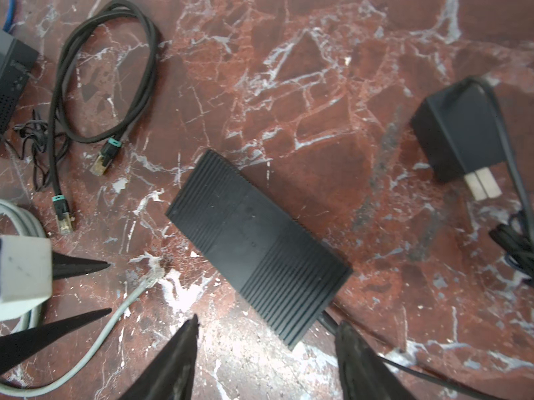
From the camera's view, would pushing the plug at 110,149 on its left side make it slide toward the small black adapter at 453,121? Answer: Yes.
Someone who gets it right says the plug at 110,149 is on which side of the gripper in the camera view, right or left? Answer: Left.
